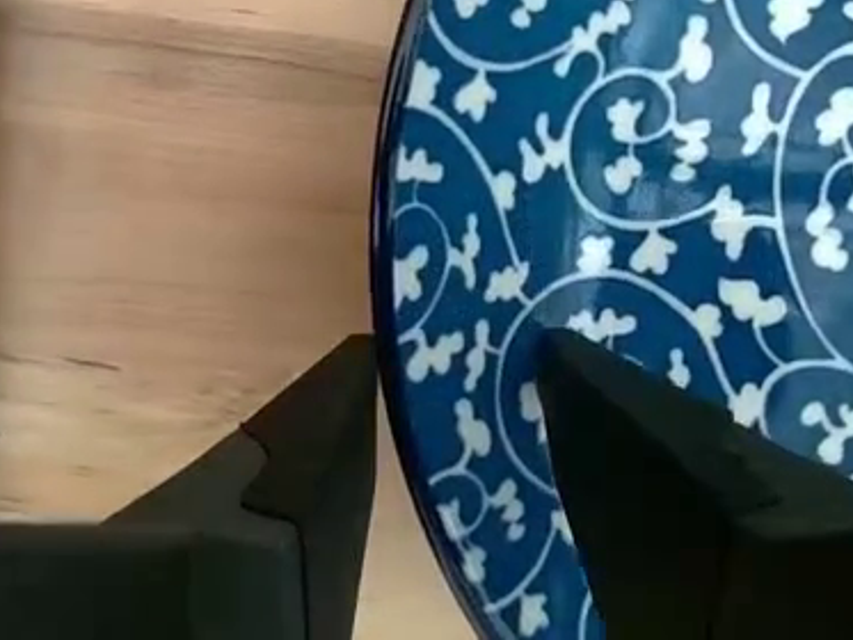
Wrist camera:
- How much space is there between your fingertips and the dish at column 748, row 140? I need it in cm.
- Distance is 5.5 cm.
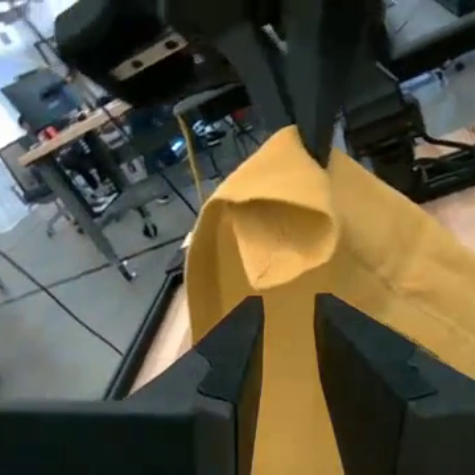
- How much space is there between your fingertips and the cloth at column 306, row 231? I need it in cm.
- Distance is 2.4 cm.
